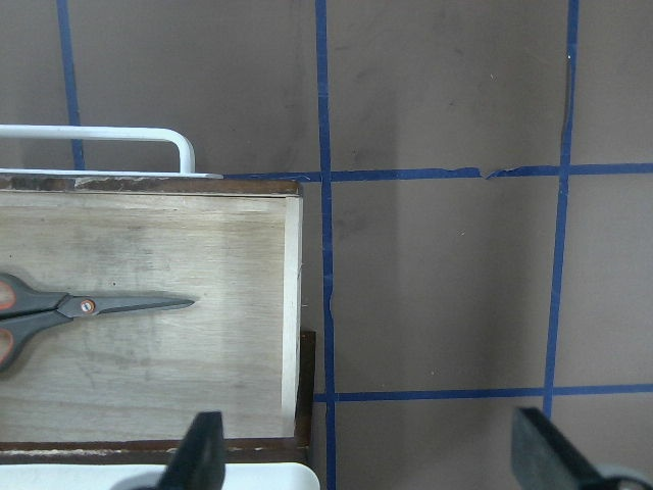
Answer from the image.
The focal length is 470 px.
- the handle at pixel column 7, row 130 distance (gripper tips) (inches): 12.0
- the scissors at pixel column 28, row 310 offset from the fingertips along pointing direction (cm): 18.7
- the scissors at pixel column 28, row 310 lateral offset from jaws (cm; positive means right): -23.4
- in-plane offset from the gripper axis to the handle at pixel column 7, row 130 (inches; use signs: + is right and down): (-8.9, -4.7)
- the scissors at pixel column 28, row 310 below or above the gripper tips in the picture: above
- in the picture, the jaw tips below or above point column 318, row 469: above
